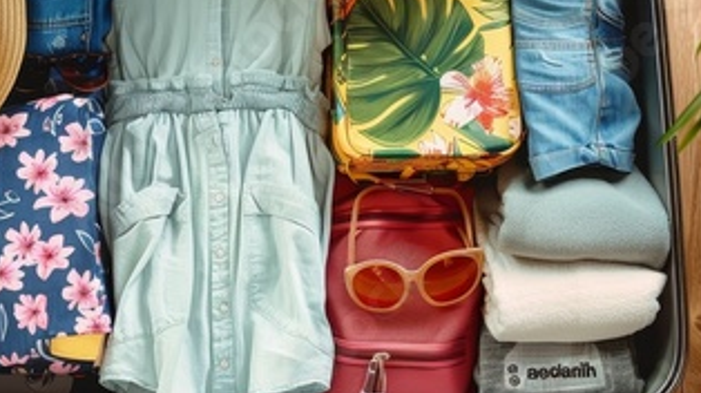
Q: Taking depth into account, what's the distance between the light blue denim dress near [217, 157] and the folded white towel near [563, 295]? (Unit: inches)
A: About 14.7 inches
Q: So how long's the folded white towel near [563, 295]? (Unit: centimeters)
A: About 17.2 centimeters
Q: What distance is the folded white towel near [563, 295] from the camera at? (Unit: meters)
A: About 1.782 meters
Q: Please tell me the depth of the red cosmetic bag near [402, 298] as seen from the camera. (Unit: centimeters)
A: About 181.8 centimeters
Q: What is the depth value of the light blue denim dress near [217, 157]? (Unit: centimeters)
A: About 183.5 centimeters
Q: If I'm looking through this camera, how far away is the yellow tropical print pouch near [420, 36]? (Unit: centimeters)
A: About 181.9 centimeters
